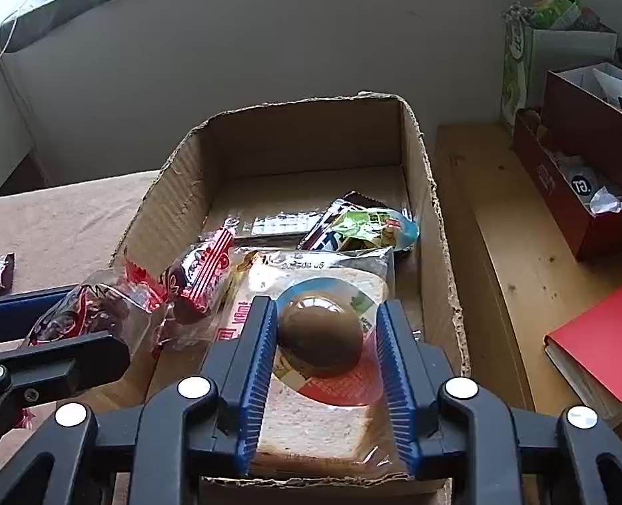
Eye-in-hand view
Q: Determine whether point (x=339, y=473) is positioned at a distance of less than 22 centimeters from the camera. (yes/no)
A: yes
Q: Determine whether point (x=242, y=60) is positioned at a distance of less than 40 centimeters from the camera. (yes/no)
A: no
Q: Determine whether point (x=52, y=46) is positioned at a distance of less than 28 centimeters from the camera. (yes/no)
A: no
Q: Determine whether point (x=310, y=152) is positioned at a distance of less than 19 centimeters from the camera. (yes/no)
A: no
Q: Determine whether point (x=400, y=390) is positioned at a distance of less than 20 centimeters from the camera. (yes/no)
A: yes
Q: Determine whether point (x=162, y=82) is positioned at a distance of less than 30 centimeters from the camera. (yes/no)
A: no
